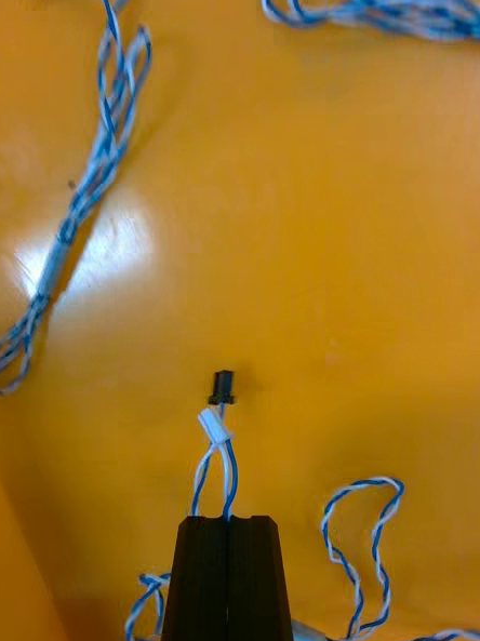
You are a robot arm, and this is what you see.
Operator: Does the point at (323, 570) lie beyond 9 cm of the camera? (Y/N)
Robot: Y
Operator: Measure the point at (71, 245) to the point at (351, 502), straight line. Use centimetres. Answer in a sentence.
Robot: The distance is about 12.4 cm.
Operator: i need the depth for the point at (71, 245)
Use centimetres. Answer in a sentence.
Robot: I'd estimate 13.9 cm.
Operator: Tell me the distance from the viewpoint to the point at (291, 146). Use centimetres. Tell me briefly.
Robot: About 12.1 cm.
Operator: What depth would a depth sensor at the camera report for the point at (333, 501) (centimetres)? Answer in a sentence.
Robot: I'd say 14.0 cm.
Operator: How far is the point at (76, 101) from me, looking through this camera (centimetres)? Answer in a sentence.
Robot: It's roughly 12.8 cm from the lens.
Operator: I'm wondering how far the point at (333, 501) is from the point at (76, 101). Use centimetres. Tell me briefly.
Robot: About 15.0 cm.
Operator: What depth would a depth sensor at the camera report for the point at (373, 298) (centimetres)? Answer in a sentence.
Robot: The point at (373, 298) sits about 12.5 cm away.
